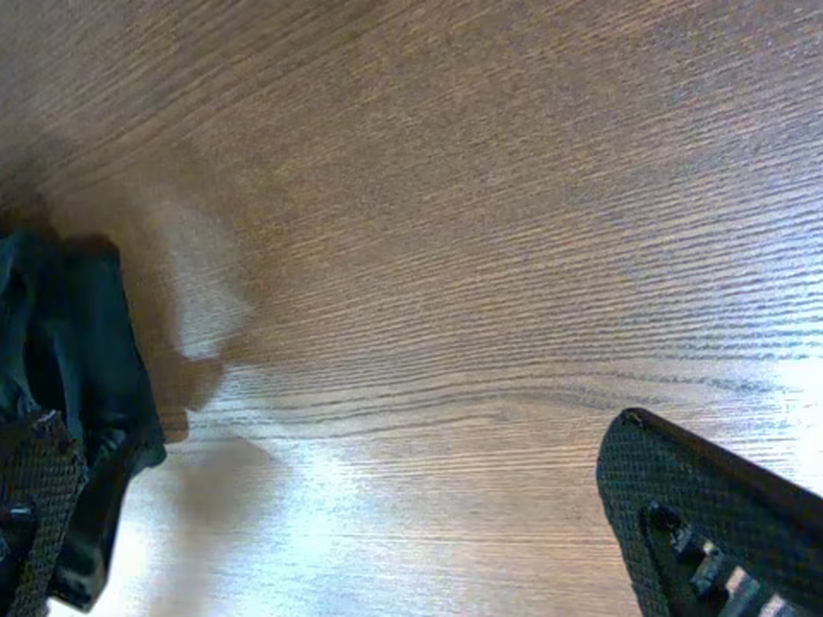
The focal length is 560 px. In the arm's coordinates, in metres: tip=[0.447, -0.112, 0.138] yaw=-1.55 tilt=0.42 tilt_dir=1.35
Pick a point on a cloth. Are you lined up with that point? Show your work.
Cloth: at (9, 300)
Where the gripper would land: (487, 281)
Error right in the picture: about -0.230 m
Error up in the picture: about -0.025 m
Picture right, in the arm's axes = (cos(yaw), sin(yaw)) = (cos(-1.55), sin(-1.55)) = (0.021, -1.000)
Picture up, in the arm's axes = (-sin(yaw), cos(yaw)) = (1.000, 0.021)
Move = error right * picture right + error up * picture up = -0.230 * (0.021, -1.000) + (-0.025) * (1.000, 0.021) = (-0.030, 0.229) m
Goal = tip + move = (0.447, -0.112) + (-0.030, 0.229) = (0.417, 0.117) m
Distance to move = sqrt((-0.030)^2 + 0.229^2) = 0.231 m
Lined up (within 0.02 m)? 0.231 >= 0.02, so no
